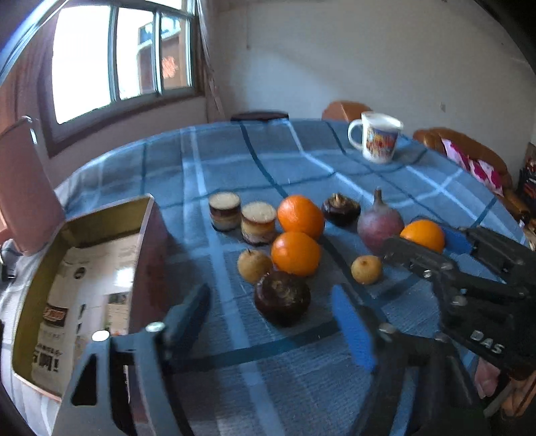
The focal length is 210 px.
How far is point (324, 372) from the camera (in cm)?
10.6
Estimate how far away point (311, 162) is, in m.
0.358
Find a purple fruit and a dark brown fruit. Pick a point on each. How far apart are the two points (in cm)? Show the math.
Purple fruit: at (380, 223), depth ≈ 16.6 cm
Dark brown fruit: at (281, 294), depth ≈ 13.1 cm
Difference across the image ≈ 10.4 cm
Depth difference = 16.6 − 13.1 = 3.5 cm
Distance = √(difference across the image² + depth difference²) = √(10.4² + 3.5²) = 11.0 cm
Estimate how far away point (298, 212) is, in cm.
17.7
